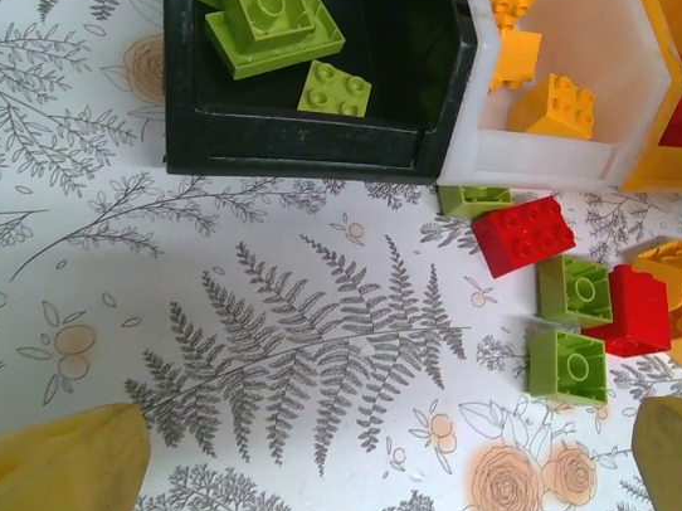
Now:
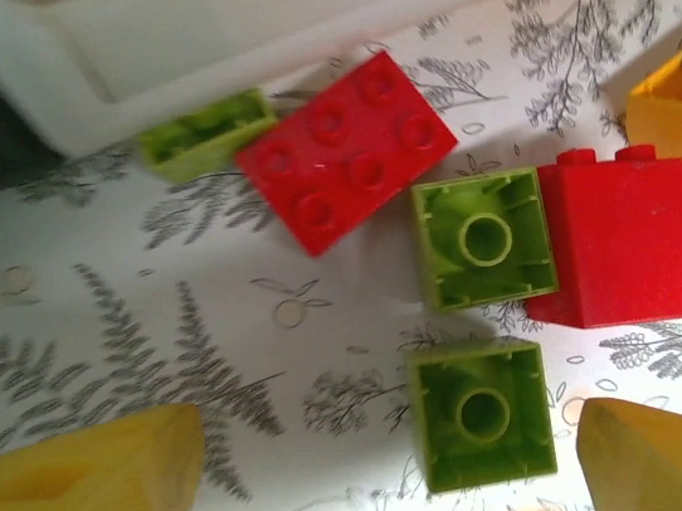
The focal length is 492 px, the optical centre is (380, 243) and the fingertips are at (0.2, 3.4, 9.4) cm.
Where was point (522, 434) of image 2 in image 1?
[590, 385]
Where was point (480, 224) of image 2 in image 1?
[582, 282]
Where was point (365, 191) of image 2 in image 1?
[543, 249]
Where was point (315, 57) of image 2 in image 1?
[530, 186]
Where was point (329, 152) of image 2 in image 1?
[530, 227]
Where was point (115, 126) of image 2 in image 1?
[470, 179]
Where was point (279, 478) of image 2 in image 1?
[459, 383]
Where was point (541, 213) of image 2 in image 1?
[608, 287]
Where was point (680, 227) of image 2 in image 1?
[663, 309]
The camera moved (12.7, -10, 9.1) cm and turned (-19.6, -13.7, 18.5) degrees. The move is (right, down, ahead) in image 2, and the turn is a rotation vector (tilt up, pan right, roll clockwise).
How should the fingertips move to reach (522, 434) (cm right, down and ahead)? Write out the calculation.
In image 1: (590, 385)
Lens distortion: small
Without the rotation = (590, 385) rotated by (19.6, 13.7, -18.5) degrees = (754, 119)
Shift in y = 119 - 434 = -315 px
Pixels from centre = 119 - 243 = -124 px
Depth = (focal length * move down - pixels from centre * move ahead) / shift = (492 * (-10) - (-124) * 9.1) / (-315) = (-4920 - (-1128.4)) / (-315) = -3791.6 / (-315) = 12.0 cm
Right of the camera = (x - centre x) * depth / focal length = (522 - 380) * 12.0 / 492 = 3.5 cm
Down from the camera = (y - centre y) * depth / focal length = (434 - 243) * 12.0 / 492 = 4.7 cm
From the fingertips = (right, down, depth) - fingertips = (3.5, 4.7, 12.0) - (0.2, 3.4, 9.4) = (3.3, 1.3, 2.6) cm
Between the fingers? no
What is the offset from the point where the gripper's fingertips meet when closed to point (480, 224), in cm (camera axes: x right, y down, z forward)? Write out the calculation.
In image 1: (582, 282)
Lens distortion: small
Without the rotation = (582, 282) rotated by (19.6, 13.7, -18.5) degrees = (727, 1)
Shift in x = 727 - 480 = 247 px
Pixels from centre = 727 - 380 = 347 px
Depth = (focal length * move right - pixels from centre * move ahead) / shift = (492 * 12.7 - 347 * 9.1) / 247 = (6248.4 - 3157.7) / 247 = 3090.7 / 247 = 12.5 cm
Right of the camera = (x - centre x) * depth / focal length = (480 - 380) * 12.5 / 492 = 2.5 cm
Down from the camera = (y - centre y) * depth / focal length = (224 - 243) * 12.5 / 492 = -0.5 cm
From the fingertips = (right, down, depth) - fingertips = (2.5, -0.5, 12.5) - (0.2, 3.4, 9.4) = (2.3, -3.9, 3.1) cm
Between the fingers? no
